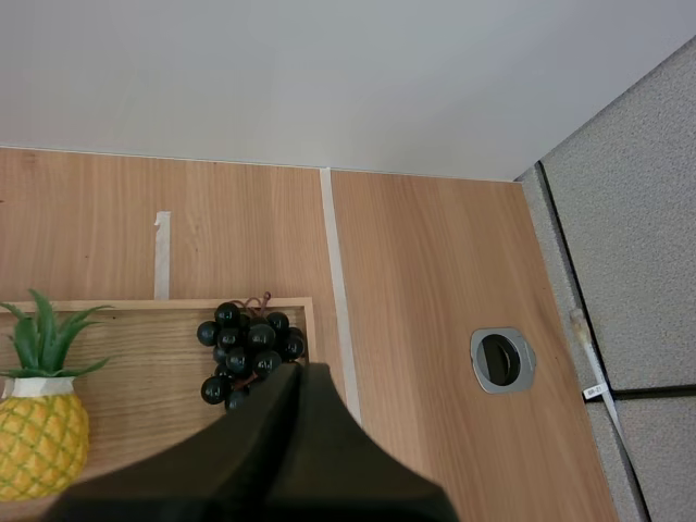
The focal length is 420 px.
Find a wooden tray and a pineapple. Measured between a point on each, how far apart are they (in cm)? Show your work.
Wooden tray: at (144, 402), depth ≈ 33.2 cm
Pineapple: at (45, 423), depth ≈ 26.4 cm
Gap in the image plane ≈ 3.0 cm
Depth gap = 33.2 - 26.4 = 6.8 cm
Total distance = √(gap in the image plane² + depth gap²) = √(3.0² + 6.8²) = 7.4 cm
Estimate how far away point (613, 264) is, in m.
0.43
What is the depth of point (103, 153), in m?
0.40
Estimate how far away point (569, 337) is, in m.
0.48
